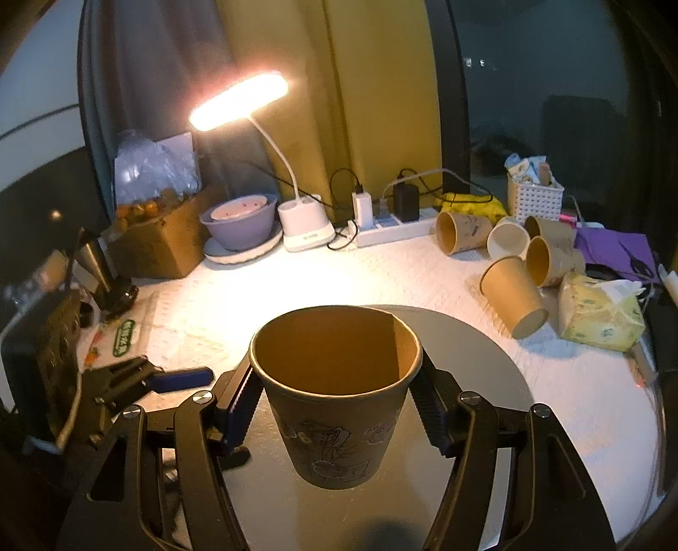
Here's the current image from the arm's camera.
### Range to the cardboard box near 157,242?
16.4 inches

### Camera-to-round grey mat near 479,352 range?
9.4 inches

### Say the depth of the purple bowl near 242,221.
17.6 inches

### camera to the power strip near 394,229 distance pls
18.4 inches

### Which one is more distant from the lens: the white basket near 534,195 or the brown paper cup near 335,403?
The white basket

